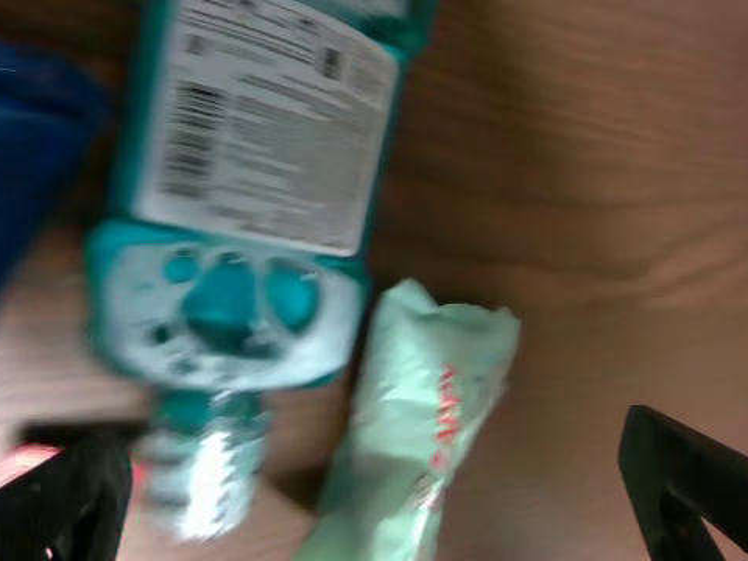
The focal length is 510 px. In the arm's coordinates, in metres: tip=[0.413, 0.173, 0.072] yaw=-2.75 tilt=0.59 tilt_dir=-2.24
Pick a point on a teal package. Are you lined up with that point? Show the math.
Teal package: at (226, 304)
Going straight down, the gripper lands at: (274, 387)
Offset right in the image ≈ -0.013 m
Offset up in the image ≈ 0.025 m
Image right, in the arm's axes = (cos(yaw), sin(yaw)) = (cos(-2.75), sin(-2.75)) = (-0.924, -0.382)
Image up, in the arm's axes = (-sin(yaw), cos(yaw)) = (0.382, -0.924)
Move = offset right × image right + offset up × image up = -0.013 × (-0.924, -0.382) + 0.025 × (0.382, -0.924) = (0.022, -0.018) m
New position = tip + move = (0.413, 0.173) + (0.022, -0.018) = (0.435, 0.155) m
Distance to move = √(0.022² + (-0.018)²) = 0.028 m
Lined up (within 0.02 m)? 0.028 ≥ 0.02, so no
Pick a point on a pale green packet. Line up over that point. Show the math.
Pale green packet: at (427, 412)
Going straight down, the gripper lands at: (274, 387)
Offset right in the image ≈ 0.049 m
Offset up in the image ≈ -0.015 m
Image right, in the arm's axes = (cos(yaw), sin(yaw)) = (cos(-2.75), sin(-2.75)) = (-0.924, -0.382)
Image up, in the arm's axes = (-sin(yaw), cos(yaw)) = (0.382, -0.924)
Move = offset right × image right + offset up × image up = 0.049 × (-0.924, -0.382) + (-0.015) × (0.382, -0.924) = (-0.051, -0.005) m
New position = tip + move = (0.413, 0.173) + (-0.051, -0.005) = (0.362, 0.168) m
Distance to move = √((-0.051)² + (-0.005)²) = 0.051 m
Lined up before the move (within 0.02 m)? 0.051 ≥ 0.02, so no
